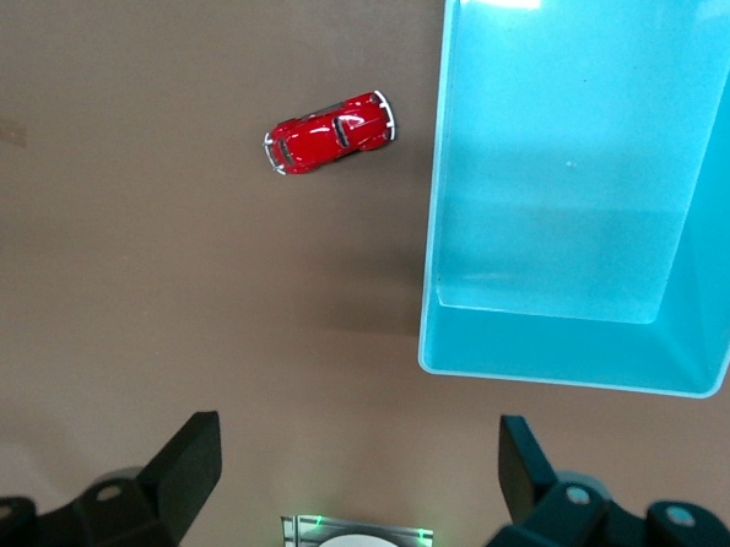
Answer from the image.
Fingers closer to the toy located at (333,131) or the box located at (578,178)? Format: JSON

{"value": "toy"}

